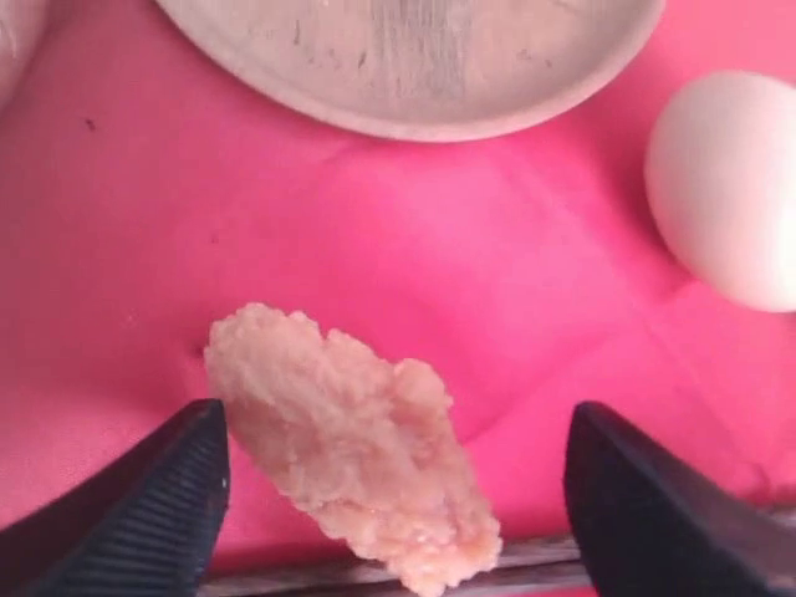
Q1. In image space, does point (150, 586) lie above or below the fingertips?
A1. Below

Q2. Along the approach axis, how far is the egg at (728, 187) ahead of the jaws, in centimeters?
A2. 3.0 cm

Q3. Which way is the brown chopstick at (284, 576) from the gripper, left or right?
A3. Left

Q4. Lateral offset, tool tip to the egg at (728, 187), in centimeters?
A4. Right by 7.1 cm

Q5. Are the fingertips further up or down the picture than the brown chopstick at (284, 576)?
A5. Up

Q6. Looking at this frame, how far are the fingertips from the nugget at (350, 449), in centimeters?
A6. 1.5 cm

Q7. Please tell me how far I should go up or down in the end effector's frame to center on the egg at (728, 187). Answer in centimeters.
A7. Up by 4.4 cm

